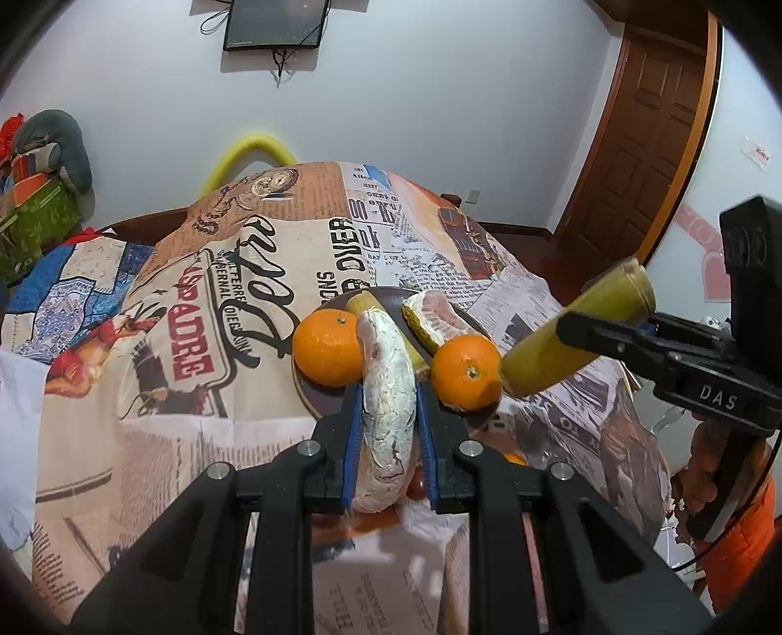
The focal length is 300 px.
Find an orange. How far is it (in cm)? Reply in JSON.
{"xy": [327, 349], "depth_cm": 21.7}
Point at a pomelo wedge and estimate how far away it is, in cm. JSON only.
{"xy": [388, 391], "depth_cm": 10.4}
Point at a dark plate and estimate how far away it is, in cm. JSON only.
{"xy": [313, 400], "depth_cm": 22.4}
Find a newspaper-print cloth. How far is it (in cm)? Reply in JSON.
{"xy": [234, 312], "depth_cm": 28.7}
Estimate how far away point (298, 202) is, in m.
0.465
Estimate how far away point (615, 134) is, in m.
1.323
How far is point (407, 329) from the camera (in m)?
0.309
